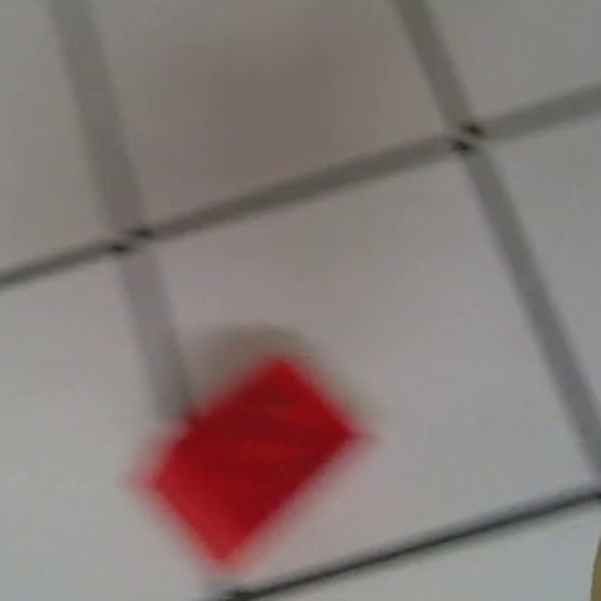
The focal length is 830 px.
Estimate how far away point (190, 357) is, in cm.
22.6
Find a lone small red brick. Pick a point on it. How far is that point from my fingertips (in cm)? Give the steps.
Where the fingertips would meet: at (222, 571), depth ≈ 9.3 cm
Lone small red brick: at (251, 458), depth ≈ 19.1 cm
Ahead = object depth - fingertip depth = 19.1 - 9.3 = 9.8 cm
Right of the fingertips ≈ 0.9 cm
Down from the fingertips ≈ 1.0 cm
Straight-line distance = sqrt(ahead^2 + right^2 + down^2) = sqrt(9.8^2 + 0.9^2 + 1.0^2) = 9.9 cm
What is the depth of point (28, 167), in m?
0.249
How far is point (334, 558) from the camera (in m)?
0.206
